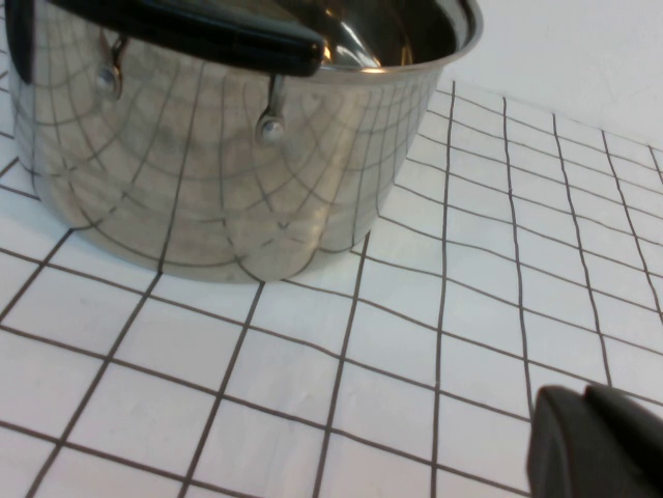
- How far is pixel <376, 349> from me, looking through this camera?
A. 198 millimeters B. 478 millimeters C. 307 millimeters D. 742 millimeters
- C
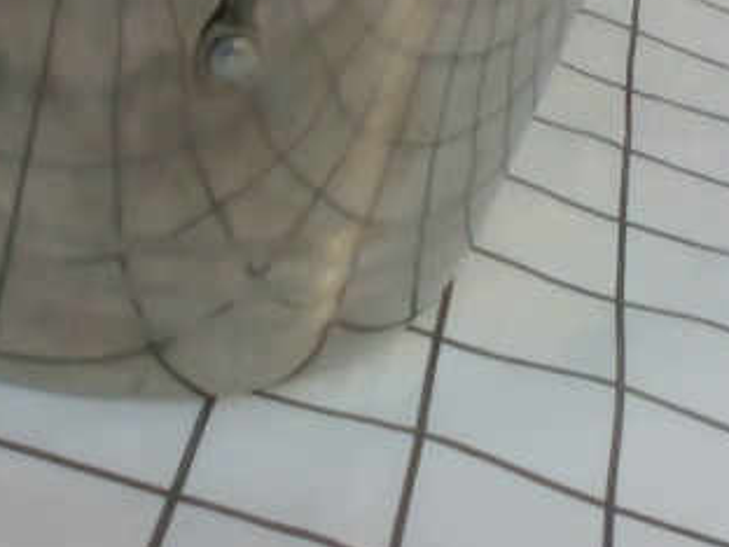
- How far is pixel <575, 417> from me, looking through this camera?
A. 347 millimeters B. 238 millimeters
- A
